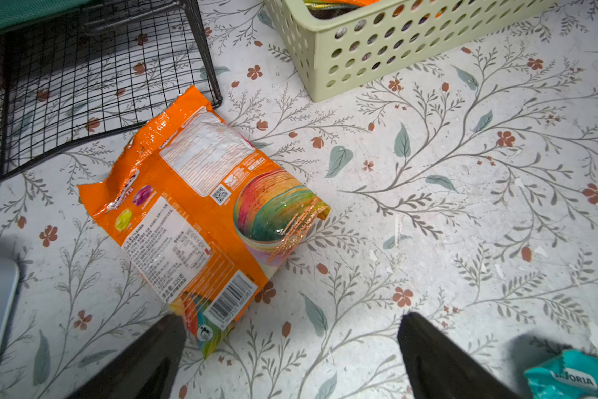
(1) Viewed in portrait after a clockwise quarter-turn, does the orange candy bag at <206, 214> lie toward the bottom or top?
Solution: top
(2) Suppose the picture is rotated 270 degrees clockwise. Is the orange candy bag at <206, 214> then in the top or bottom half?
Solution: bottom
